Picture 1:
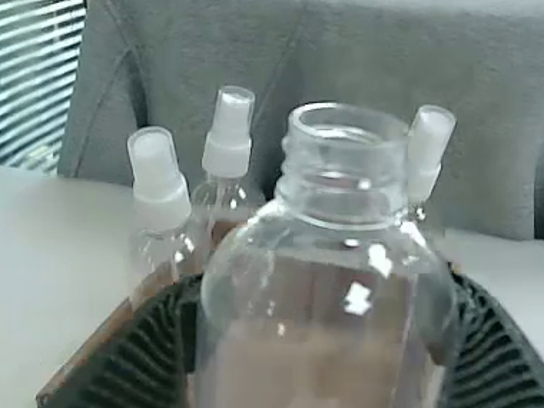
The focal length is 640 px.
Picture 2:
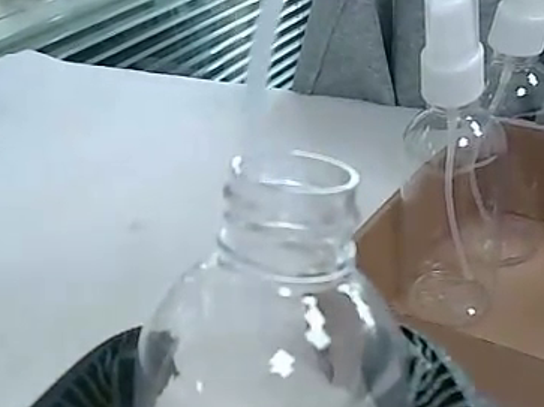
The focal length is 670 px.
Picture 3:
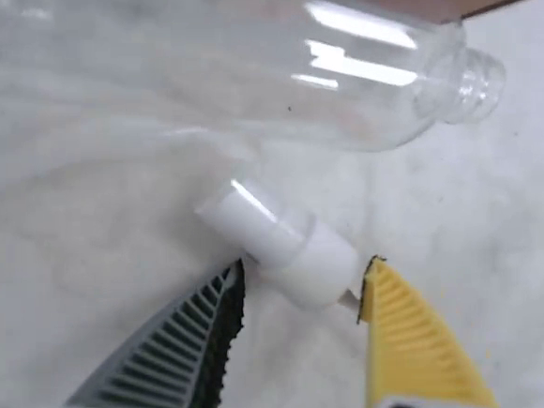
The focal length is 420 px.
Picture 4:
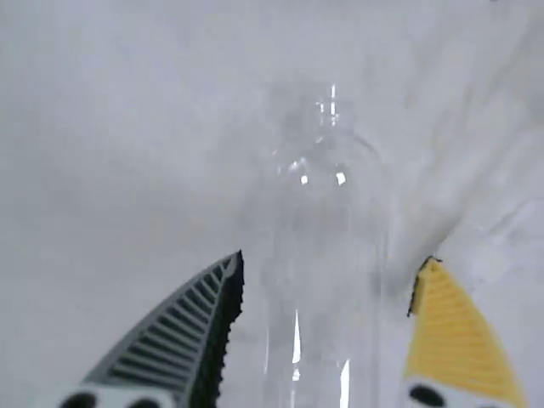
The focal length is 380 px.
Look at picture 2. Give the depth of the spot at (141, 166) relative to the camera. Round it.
approximately 0.49 m
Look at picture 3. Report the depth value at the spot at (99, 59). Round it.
approximately 0.11 m
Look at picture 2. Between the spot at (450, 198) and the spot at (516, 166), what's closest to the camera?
the spot at (450, 198)
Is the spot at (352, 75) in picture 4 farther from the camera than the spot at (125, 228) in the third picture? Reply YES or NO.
YES
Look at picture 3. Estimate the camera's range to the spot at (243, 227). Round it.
approximately 0.12 m
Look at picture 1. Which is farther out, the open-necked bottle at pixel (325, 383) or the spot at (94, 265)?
the spot at (94, 265)
